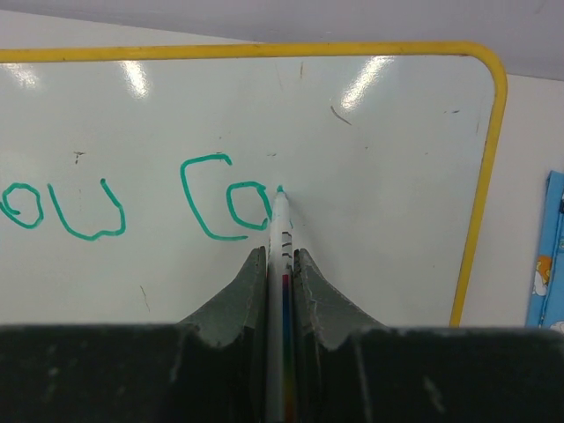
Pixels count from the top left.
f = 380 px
Tell me the distance from the camera to point (441, 229).
A) 768mm
B) 204mm
C) 396mm
B
Determine whether point (210, 53) or point (188, 210) is closer to the camera.
A) point (188, 210)
B) point (210, 53)
B
Depth estimate for point (419, 39), please.
A) 514mm
B) 273mm
A
Give me the range from the camera to point (79, 118).
A) 372mm
B) 184mm
B
Camera-wise, point (196, 143) or point (31, 306), which is closer?
A) point (196, 143)
B) point (31, 306)
A
Could you work out the distance between point (188, 210) and point (419, 39)?
A) 108mm
B) 53mm
C) 457mm
D) 223mm
C
